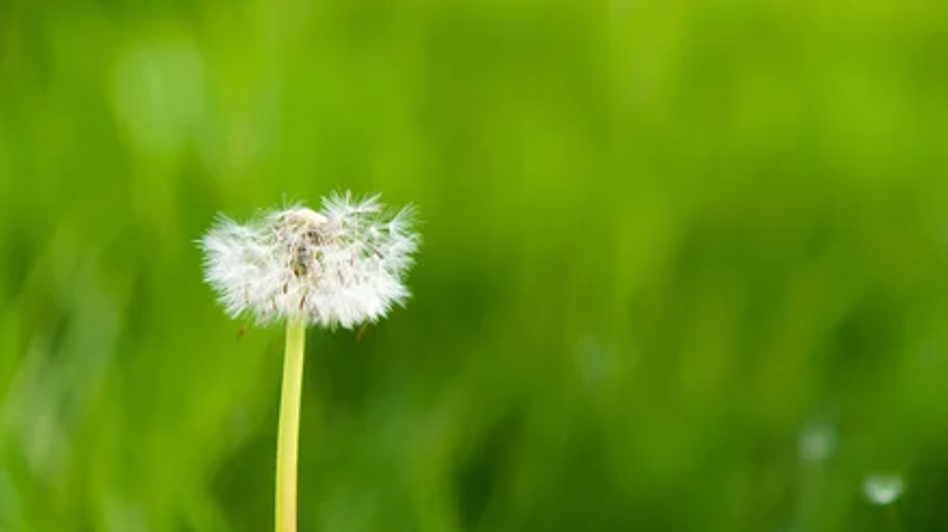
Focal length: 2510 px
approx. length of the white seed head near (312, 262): 4 cm
